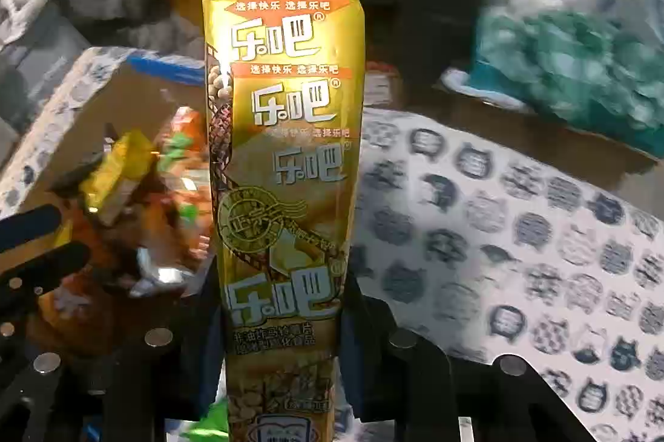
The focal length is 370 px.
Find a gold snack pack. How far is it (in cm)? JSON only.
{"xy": [284, 20], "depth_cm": 8.3}
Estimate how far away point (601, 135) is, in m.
0.352
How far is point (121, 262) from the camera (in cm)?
28.6
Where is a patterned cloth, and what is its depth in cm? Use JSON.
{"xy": [489, 252], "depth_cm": 29.3}
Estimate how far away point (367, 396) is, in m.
0.066
